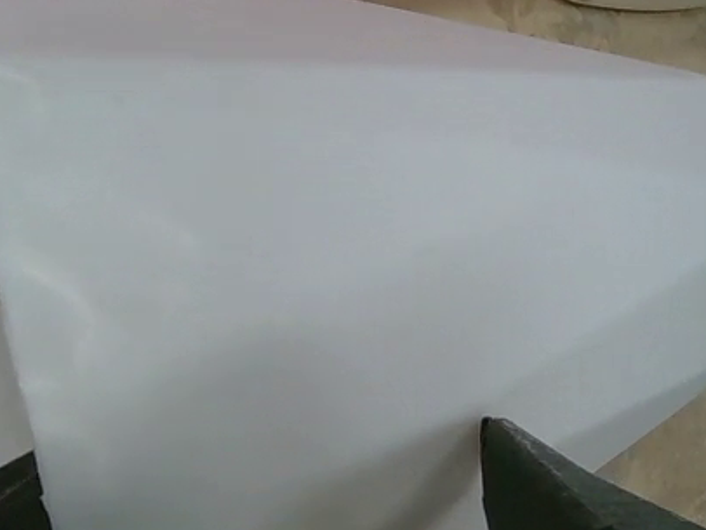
- The spot at 519,84 nearer to the lens than the spot at 366,423? (Y/N)
- N
- Are the camera and the spot at 607,324 separated by more than 3 inches? (Y/N)
- Y
- camera distance: the spot at 489,398 less than the spot at 136,247? (Y/N)
- N
